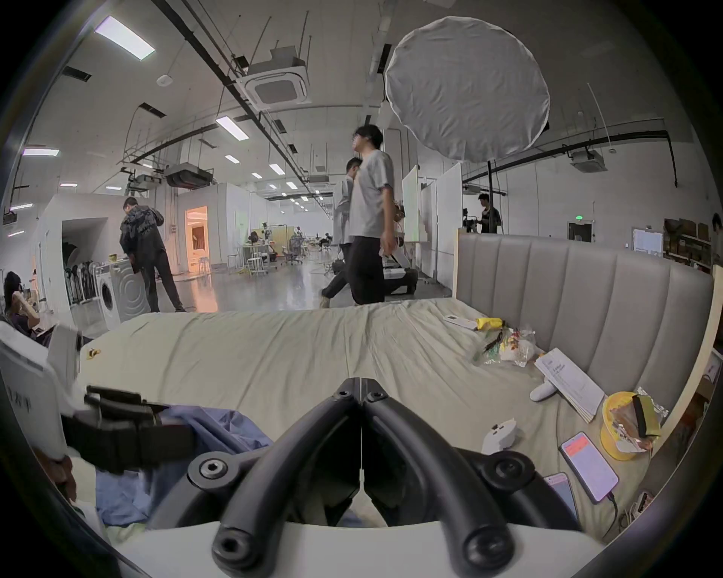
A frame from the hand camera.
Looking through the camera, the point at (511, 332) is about 0.578 m away.
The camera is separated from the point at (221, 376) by 0.466 m.
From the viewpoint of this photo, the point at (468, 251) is 0.925 m away.
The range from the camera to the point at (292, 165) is 6.552 m.
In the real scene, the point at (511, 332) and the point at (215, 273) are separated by 7.054 m, point to point.
